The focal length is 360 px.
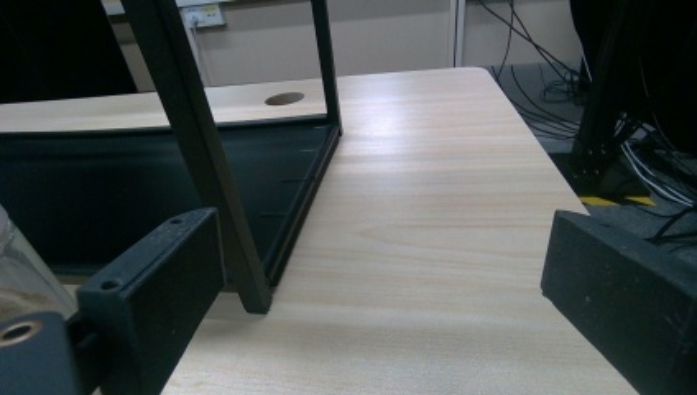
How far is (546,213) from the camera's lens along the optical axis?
0.267m

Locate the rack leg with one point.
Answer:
(204, 155)

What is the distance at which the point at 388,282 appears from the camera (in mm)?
224

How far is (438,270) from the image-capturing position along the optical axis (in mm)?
228

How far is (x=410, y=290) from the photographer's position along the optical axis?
0.217 metres

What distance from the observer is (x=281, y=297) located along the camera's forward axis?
0.724ft

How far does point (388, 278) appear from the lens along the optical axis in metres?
0.226
